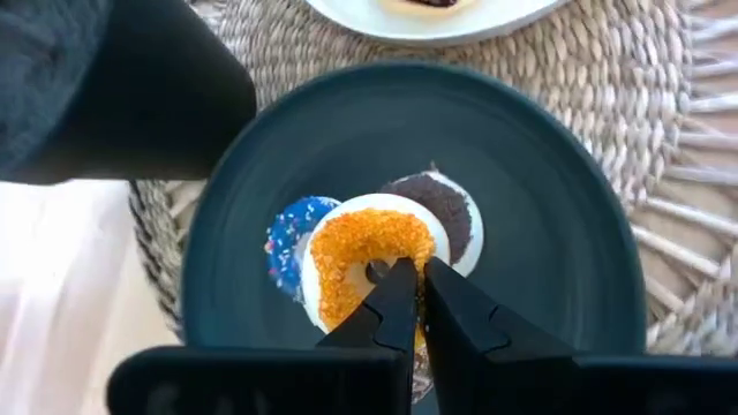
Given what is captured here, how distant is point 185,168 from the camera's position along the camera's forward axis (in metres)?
0.194

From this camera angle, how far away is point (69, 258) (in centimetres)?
25.6

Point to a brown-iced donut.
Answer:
[444,213]

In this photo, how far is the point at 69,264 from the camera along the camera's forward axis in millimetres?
255

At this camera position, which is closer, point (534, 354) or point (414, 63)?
point (534, 354)

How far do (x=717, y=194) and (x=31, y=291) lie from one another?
1.310 ft

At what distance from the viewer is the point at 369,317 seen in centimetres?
6.9

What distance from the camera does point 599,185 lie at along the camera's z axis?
129mm

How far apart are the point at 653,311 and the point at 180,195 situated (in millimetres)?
249

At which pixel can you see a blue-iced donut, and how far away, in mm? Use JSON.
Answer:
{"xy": [288, 240], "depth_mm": 168}

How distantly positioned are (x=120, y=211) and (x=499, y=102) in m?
0.243

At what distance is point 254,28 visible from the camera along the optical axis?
223 millimetres

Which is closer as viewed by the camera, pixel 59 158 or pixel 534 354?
pixel 534 354

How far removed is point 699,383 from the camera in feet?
0.110

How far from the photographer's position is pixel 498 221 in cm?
15.6

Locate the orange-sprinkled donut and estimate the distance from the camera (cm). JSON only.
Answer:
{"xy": [368, 256], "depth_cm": 11.1}

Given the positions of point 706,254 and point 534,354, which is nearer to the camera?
point 534,354

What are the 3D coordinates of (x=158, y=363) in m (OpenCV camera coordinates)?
(-0.020, 0.014, 0.034)

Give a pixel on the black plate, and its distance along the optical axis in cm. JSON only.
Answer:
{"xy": [554, 265], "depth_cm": 14.3}

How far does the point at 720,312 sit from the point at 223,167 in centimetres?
21.4

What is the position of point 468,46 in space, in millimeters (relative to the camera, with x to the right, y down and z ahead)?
(46, -79, 178)
